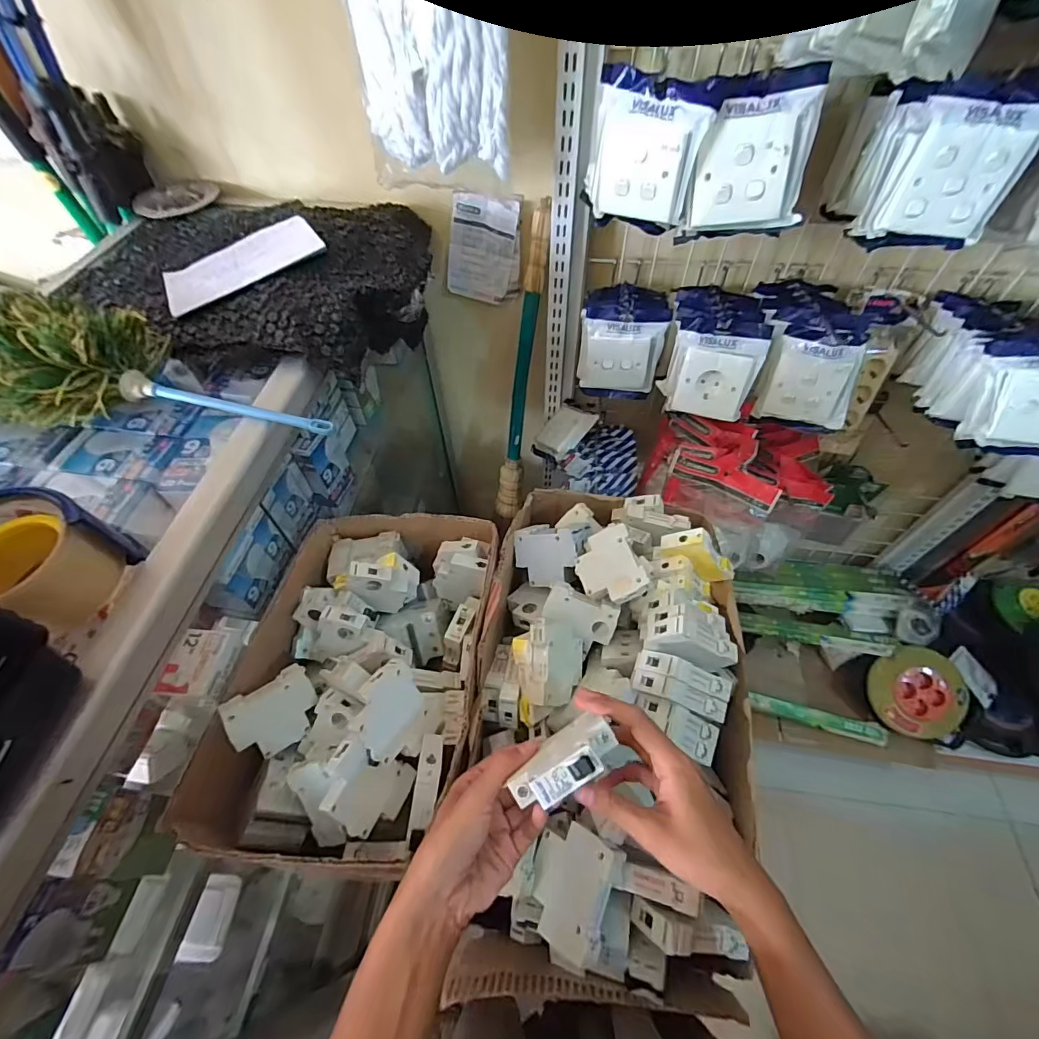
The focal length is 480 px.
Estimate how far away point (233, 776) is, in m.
0.435
